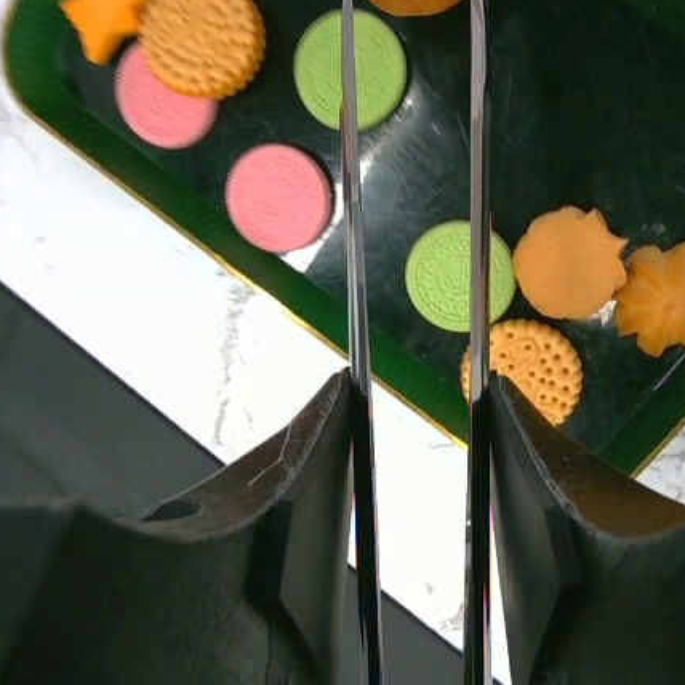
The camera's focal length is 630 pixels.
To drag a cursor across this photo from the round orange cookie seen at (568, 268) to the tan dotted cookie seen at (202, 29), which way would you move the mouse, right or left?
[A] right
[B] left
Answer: [B] left
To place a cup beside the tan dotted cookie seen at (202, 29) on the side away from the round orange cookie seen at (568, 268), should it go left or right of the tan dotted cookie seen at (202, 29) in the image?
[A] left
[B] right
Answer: [A] left
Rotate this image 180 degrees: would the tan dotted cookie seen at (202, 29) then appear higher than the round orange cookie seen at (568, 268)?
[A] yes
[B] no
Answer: [B] no
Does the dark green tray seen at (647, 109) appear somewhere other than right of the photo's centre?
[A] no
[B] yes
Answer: [A] no
